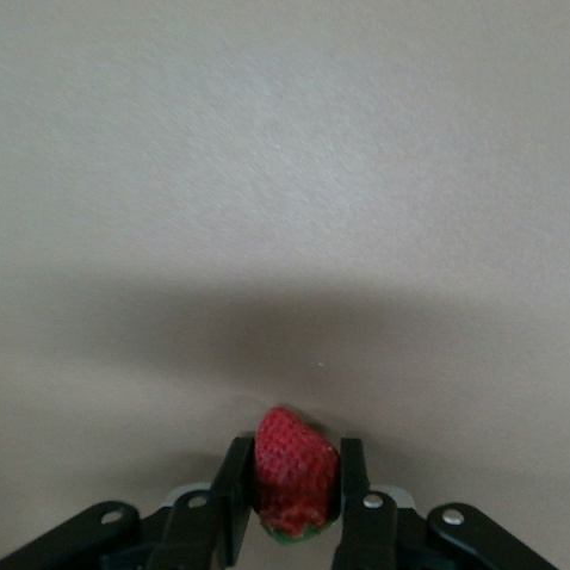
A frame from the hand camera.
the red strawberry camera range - 0.135 metres
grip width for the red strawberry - 0.026 metres
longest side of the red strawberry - 0.036 metres
